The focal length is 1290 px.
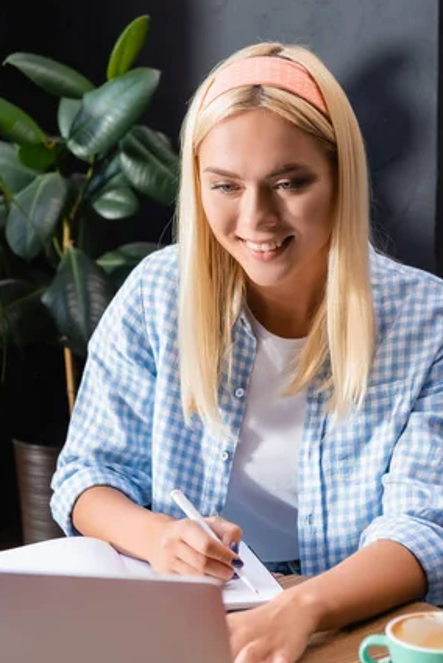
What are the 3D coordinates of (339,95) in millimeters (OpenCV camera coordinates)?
(150, -299, 1646)

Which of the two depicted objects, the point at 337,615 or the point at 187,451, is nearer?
the point at 337,615

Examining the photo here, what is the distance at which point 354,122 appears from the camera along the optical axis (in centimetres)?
166

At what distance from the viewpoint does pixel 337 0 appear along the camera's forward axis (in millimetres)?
2515

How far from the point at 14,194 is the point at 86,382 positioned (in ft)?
3.53

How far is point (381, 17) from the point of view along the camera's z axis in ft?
8.09

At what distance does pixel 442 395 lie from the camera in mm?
1615

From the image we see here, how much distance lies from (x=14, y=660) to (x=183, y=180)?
825mm

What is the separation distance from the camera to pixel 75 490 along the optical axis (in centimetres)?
166

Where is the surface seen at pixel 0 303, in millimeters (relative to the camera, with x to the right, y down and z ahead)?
(-441, -56, 2578)

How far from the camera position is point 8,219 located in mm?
2660

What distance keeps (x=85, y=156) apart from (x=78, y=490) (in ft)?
3.87

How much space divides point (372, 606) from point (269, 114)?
61 centimetres

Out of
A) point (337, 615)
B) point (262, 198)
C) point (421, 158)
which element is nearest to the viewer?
point (337, 615)

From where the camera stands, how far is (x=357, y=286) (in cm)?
163

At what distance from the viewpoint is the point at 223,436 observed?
1717 mm

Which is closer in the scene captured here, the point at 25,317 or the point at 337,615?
the point at 337,615

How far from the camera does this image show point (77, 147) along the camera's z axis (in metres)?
2.67

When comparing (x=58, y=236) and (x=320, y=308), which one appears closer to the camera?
(x=320, y=308)

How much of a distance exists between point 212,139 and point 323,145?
5.4 inches

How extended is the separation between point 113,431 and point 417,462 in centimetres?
43

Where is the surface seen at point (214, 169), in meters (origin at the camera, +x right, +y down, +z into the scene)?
(-0.01, -0.20, 1.59)

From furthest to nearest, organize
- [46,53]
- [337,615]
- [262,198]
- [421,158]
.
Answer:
[46,53]
[421,158]
[262,198]
[337,615]
